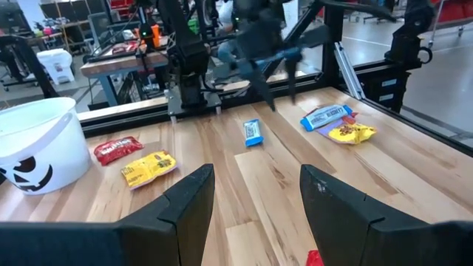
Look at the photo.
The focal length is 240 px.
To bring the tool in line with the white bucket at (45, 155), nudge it left.
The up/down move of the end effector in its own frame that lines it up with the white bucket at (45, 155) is 9.4cm down.
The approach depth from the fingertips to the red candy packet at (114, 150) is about 32.4cm.
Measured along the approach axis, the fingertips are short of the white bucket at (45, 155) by 22.4cm.
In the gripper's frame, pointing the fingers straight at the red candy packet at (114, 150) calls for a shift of 25.0cm to the left and 12.9cm down.
